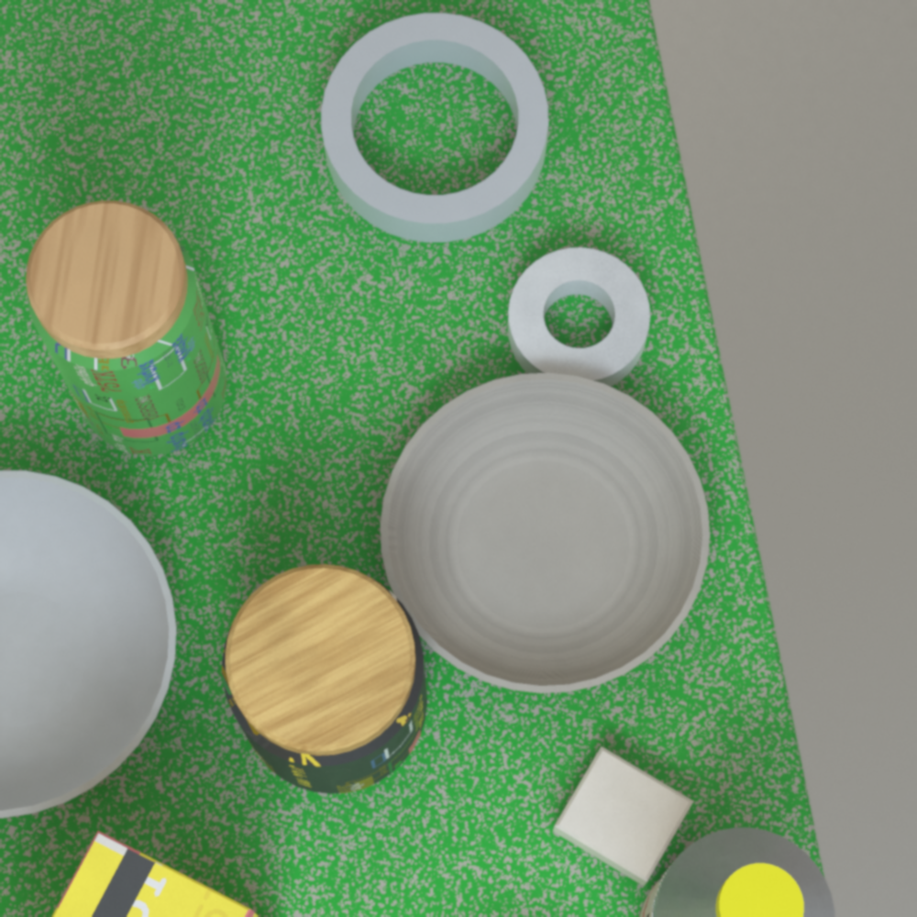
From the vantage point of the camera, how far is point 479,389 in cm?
105.0

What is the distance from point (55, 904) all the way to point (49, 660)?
0.342 feet

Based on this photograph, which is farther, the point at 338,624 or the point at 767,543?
the point at 767,543

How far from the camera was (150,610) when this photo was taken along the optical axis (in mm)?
1028

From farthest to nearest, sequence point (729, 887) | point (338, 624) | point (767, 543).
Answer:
point (767, 543)
point (338, 624)
point (729, 887)

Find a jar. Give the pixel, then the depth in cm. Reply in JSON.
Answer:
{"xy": [326, 678], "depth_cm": 93.7}

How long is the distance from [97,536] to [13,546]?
41mm

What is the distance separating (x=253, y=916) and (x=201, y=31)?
445 mm

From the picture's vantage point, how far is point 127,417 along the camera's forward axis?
101.0 cm

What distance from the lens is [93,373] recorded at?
0.95m

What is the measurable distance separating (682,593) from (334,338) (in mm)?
197

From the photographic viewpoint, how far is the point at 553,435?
106.6 centimetres

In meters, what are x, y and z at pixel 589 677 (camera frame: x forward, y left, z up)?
(1.019, -0.055, -0.092)

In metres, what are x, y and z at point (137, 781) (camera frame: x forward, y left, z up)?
(1.035, 0.138, -0.139)

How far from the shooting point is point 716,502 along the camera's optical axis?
106.7 cm

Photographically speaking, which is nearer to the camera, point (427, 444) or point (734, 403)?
point (427, 444)

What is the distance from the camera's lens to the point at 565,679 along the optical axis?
1.02 meters

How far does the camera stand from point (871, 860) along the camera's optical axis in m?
1.68
